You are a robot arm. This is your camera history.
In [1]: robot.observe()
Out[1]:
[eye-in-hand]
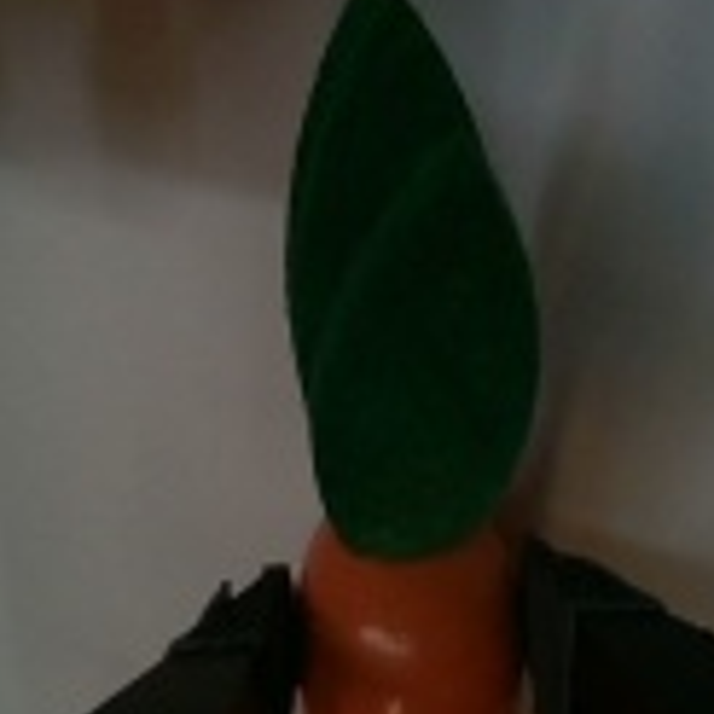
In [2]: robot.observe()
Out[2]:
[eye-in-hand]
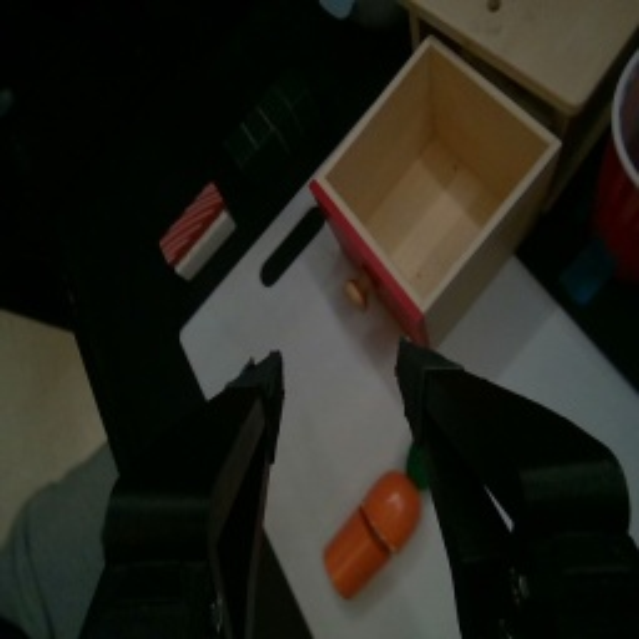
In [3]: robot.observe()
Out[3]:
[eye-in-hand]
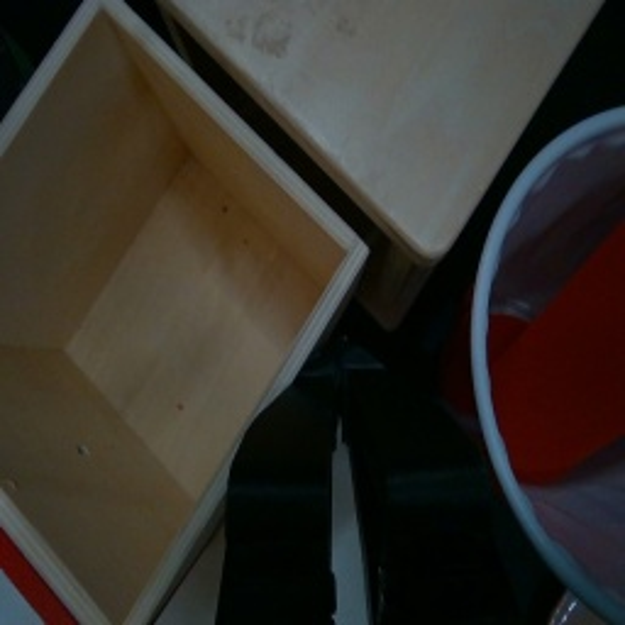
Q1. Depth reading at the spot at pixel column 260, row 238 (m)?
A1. 0.208m.

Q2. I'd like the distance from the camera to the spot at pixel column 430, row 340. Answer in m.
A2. 0.195m.

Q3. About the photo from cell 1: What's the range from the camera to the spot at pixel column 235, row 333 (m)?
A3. 0.182m.

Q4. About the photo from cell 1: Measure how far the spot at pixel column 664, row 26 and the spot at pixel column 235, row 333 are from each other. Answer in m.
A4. 0.088m.

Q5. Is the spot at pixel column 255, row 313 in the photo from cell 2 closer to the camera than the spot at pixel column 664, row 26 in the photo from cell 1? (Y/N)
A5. N.

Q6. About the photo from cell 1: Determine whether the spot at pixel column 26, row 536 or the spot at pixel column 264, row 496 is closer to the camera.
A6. The spot at pixel column 264, row 496.

